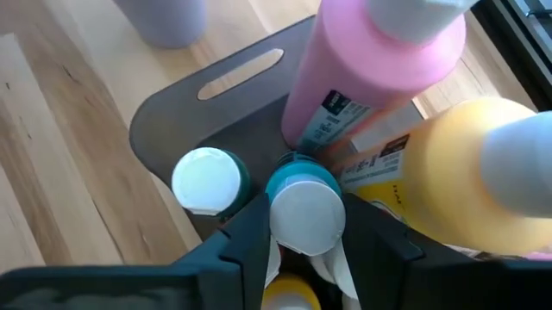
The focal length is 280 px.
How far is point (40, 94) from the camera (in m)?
0.21
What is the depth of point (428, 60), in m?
0.09
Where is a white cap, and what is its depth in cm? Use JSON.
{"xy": [516, 151], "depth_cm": 6.4}
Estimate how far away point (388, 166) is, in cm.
10.4
